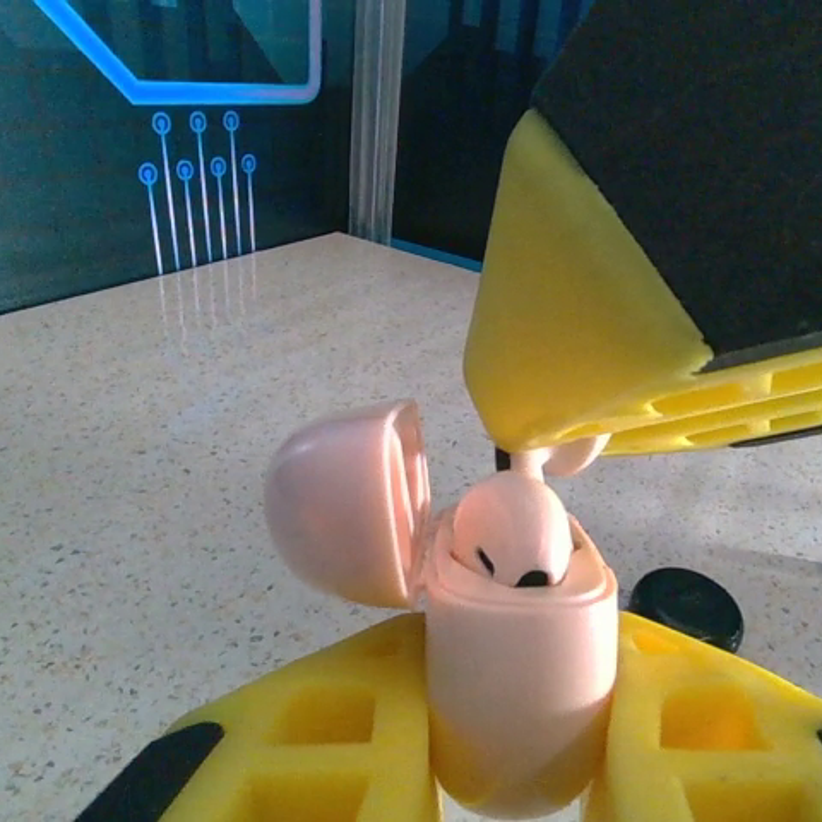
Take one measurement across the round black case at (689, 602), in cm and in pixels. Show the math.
Actual span ≈ 4.6 cm
Endpoints: (639, 582), (742, 624)
Span in the image = √((742 - 639)² + (624 - 582)²) = 111 px
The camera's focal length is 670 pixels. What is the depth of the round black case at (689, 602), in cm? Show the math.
Distance from the camera = focal length × actual span / span in the image = 670 × 4.6 / 111 = 27.8 cm
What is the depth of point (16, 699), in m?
0.227
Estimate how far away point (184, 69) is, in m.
0.551
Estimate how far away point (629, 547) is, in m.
0.344
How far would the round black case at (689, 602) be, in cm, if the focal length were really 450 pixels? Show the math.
Distance from the camera = focal length × actual span / span in the image = 450 × 4.6 / 111 = 18.6 cm
